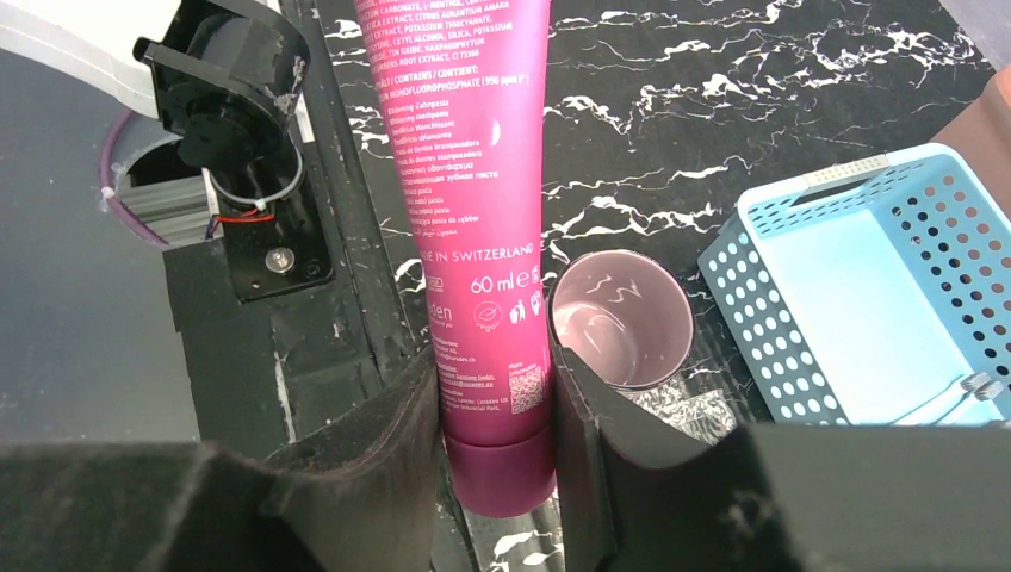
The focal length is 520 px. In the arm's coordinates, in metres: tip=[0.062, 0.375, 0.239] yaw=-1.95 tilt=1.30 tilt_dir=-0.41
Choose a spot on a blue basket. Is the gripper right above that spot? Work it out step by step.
Blue basket: pixel (854, 265)
Going straight down, the gripper lands at: (479, 352)
Offset right in the picture ≈ 0.340 m
Offset up in the picture ≈ 0.154 m
Picture right, in the arm's axes = (cos(yaw), sin(yaw)) = (cos(-1.95), sin(-1.95)) = (-0.370, -0.929)
Picture up, in the arm's axes = (-sin(yaw), cos(yaw)) = (0.929, -0.370)
Move = offset right × picture right + offset up × picture up = 0.340 × (-0.370, -0.929) + 0.154 × (0.929, -0.370) = (0.017, -0.373) m
Goal = tip + move = (0.062, 0.375) + (0.017, -0.373) = (0.079, 0.002) m
Distance to move = √(0.017² + (-0.373)²) = 0.373 m
Lined up (within 0.02 m)? 0.373 ≥ 0.02, so no
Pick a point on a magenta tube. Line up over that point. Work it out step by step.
Magenta tube: pixel (458, 50)
Going straight down, the gripper lands at: (479, 352)
Offset right in the picture ≈ -0.010 m
Offset up in the picture ≈ 0.037 m
Picture right, in the arm's axes = (cos(yaw), sin(yaw)) = (cos(-1.95), sin(-1.95)) = (-0.370, -0.929)
Picture up, in the arm's axes = (-sin(yaw), cos(yaw)) = (0.929, -0.370)
Move = offset right × picture right + offset up × picture up = -0.010 × (-0.370, -0.929) + 0.037 × (0.929, -0.370) = (0.038, -0.004) m
Goal = tip + move = (0.062, 0.375) + (0.038, -0.004) = (0.100, 0.371) m
Distance to move = √(0.038² + (-0.004)²) = 0.038 m
Lined up already (within 0.02 m)? 0.038 ≥ 0.02, so no
